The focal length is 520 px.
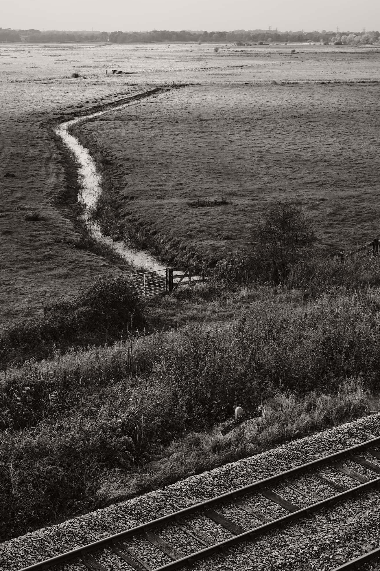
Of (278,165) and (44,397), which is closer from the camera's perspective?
(44,397)

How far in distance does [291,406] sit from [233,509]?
4.22m

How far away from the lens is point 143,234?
37.0 m

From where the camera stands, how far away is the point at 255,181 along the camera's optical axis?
47643mm

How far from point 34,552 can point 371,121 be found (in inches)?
2855

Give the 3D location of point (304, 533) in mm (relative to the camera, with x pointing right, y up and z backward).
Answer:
(2123, -4570, -9663)

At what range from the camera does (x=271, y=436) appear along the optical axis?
1268 cm

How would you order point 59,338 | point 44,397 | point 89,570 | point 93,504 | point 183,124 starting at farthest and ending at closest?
1. point 183,124
2. point 59,338
3. point 44,397
4. point 93,504
5. point 89,570

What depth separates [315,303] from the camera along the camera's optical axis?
21.8 metres

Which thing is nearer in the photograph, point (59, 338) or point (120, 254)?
point (59, 338)

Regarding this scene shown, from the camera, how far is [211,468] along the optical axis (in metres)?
11.8

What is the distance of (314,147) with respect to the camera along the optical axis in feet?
192

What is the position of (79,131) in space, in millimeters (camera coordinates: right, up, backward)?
(-14341, 20067, -67890)

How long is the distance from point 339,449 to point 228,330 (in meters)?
7.54

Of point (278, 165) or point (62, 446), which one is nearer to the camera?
point (62, 446)

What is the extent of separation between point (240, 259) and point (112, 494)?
20.7m

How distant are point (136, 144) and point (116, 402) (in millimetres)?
50376

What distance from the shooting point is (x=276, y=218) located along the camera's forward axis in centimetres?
2782

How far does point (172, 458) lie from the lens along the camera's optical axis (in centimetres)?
1189

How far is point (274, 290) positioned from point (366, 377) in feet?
33.7

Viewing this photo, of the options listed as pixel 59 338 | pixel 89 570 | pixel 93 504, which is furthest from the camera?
pixel 59 338

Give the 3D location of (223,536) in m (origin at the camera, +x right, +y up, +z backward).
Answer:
(0.61, -4.60, -9.59)

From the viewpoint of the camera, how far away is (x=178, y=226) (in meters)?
36.9
